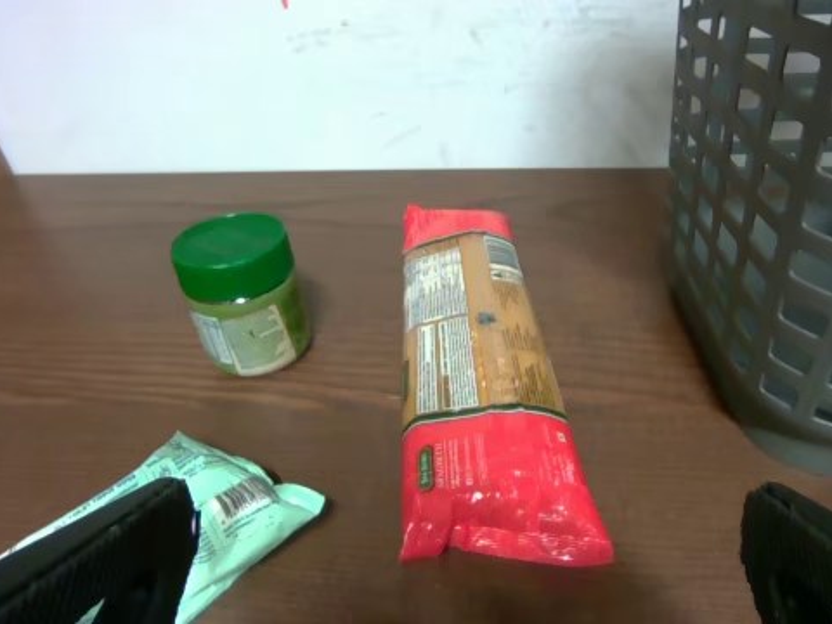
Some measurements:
Q: On which side of the pale green pouch, right or left as the camera sees it, should a brace go so it doesn't tip when the gripper pulls it sideways?
A) right B) left
A: A
Q: With pixel x growing to the right, is the gripper's x-coordinate smaller or larger than the green-lidded jar's in the camera image?
A) smaller B) larger
A: B
